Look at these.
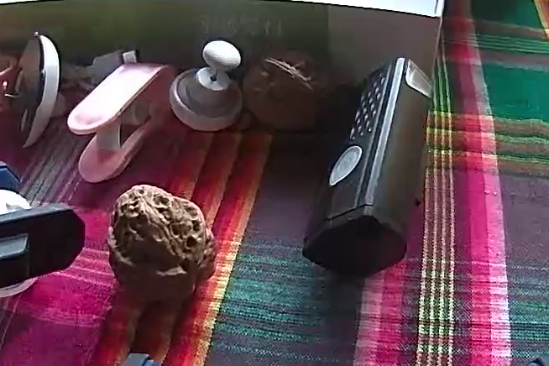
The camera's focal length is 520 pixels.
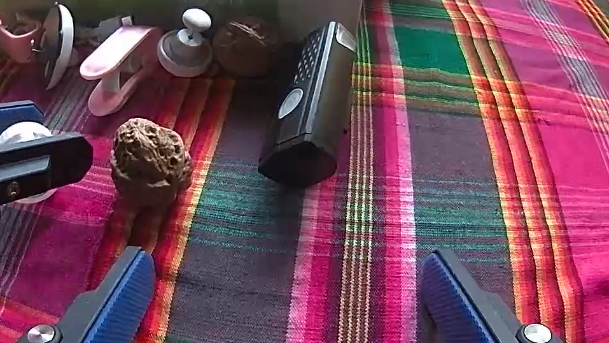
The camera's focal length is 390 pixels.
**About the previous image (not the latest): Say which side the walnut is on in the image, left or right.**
left

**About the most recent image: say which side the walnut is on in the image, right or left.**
left

